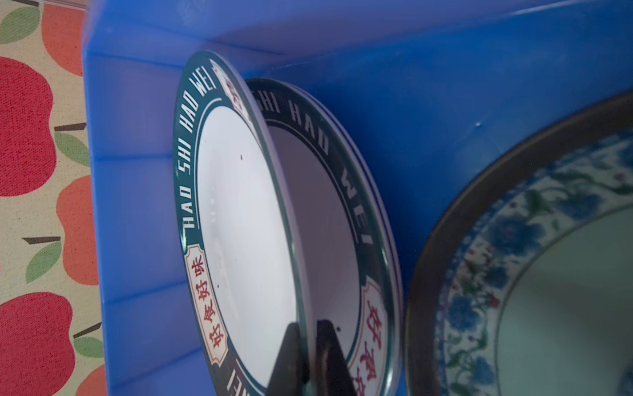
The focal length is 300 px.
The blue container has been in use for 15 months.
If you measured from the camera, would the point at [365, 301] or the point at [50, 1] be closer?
the point at [365, 301]

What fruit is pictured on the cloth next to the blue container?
Apples

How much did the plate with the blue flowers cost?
I can't tell the price of that plate from what I see.

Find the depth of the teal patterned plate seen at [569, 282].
roughly 82 millimetres

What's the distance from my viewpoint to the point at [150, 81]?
roughly 193 millimetres

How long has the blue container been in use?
The blue container has been in use for 15 months.

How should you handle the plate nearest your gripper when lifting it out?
I should grip it gently but firmly by the rim and lift it slowly so it doesn't knock against the other plates.

